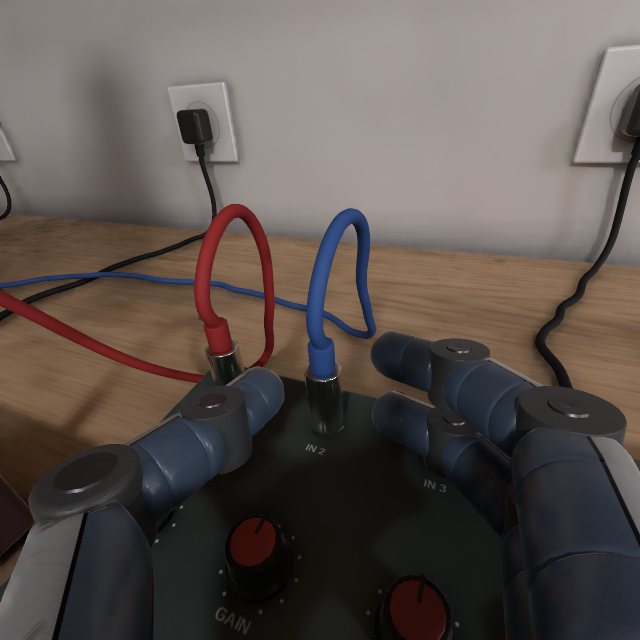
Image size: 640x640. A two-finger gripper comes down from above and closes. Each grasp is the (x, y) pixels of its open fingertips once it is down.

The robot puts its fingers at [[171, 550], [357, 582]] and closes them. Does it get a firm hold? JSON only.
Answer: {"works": true}

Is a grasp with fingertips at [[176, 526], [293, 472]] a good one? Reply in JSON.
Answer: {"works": false, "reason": "misses"}

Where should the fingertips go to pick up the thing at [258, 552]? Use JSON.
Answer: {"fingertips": [[189, 602], [322, 527]]}

